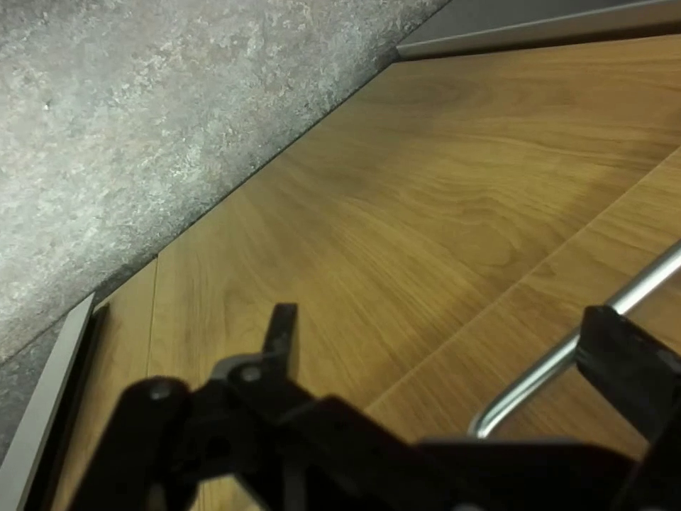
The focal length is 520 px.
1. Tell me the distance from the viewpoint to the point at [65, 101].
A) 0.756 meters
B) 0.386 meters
A)
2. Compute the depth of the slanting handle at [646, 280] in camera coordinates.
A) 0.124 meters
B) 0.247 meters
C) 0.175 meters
C)
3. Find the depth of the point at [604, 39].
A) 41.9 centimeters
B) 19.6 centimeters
A)
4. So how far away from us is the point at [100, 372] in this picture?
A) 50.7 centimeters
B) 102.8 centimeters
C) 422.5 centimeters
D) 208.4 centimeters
A)
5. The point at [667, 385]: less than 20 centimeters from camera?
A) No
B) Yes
B)
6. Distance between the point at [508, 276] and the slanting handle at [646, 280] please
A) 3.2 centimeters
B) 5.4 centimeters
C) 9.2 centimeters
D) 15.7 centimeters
C)
